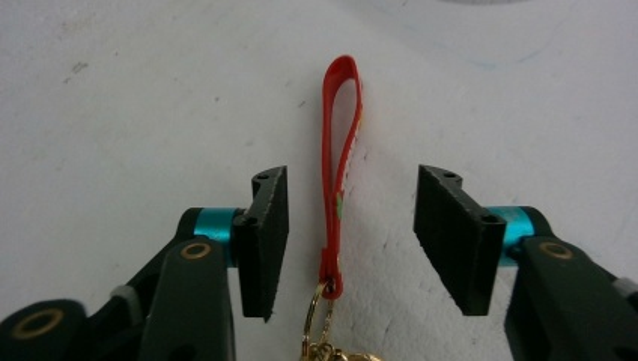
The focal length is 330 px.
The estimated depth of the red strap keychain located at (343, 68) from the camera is 16.6 centimetres.
